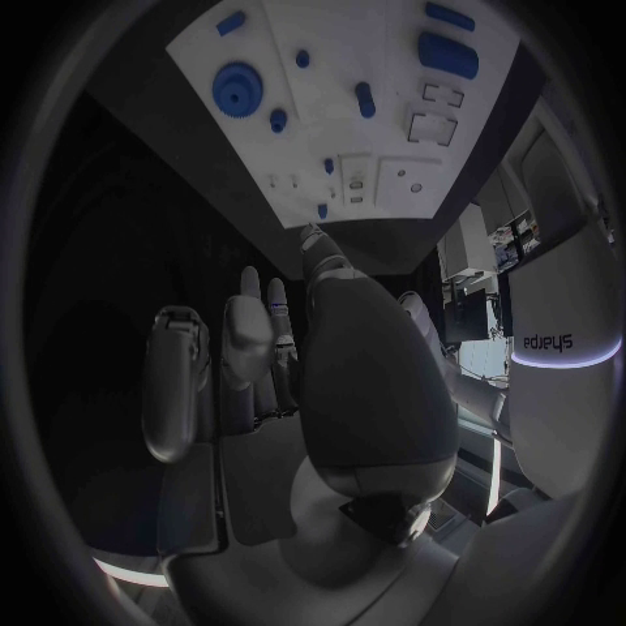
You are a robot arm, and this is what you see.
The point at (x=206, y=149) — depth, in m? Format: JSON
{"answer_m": 0.207}

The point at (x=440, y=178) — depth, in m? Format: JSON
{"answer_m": 0.232}

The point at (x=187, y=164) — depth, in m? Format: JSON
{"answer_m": 0.223}

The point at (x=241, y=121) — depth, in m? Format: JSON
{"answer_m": 0.177}

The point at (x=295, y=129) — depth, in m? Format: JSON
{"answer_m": 0.197}

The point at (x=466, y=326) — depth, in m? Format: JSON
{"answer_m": 1.218}

